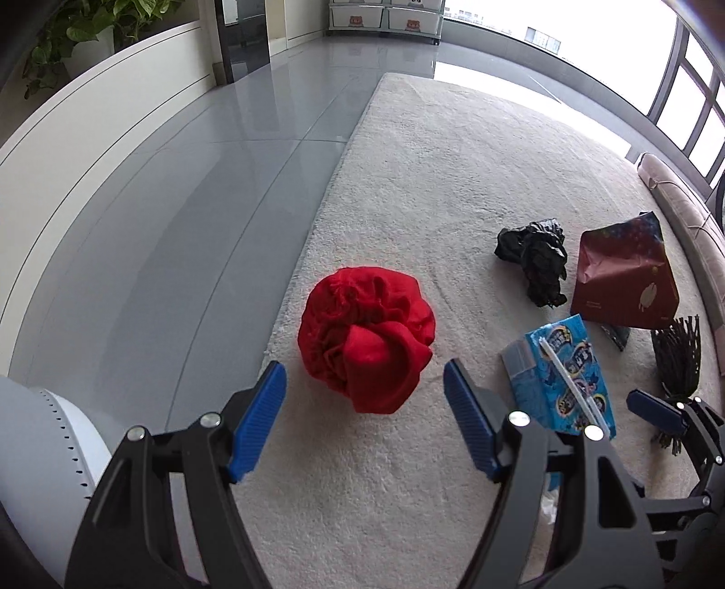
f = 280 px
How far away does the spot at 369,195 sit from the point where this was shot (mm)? 283
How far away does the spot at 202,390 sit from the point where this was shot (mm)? 183
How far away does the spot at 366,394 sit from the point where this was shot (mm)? 128
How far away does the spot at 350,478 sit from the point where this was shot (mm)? 153
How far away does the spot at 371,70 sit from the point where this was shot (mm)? 595
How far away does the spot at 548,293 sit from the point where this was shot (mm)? 210
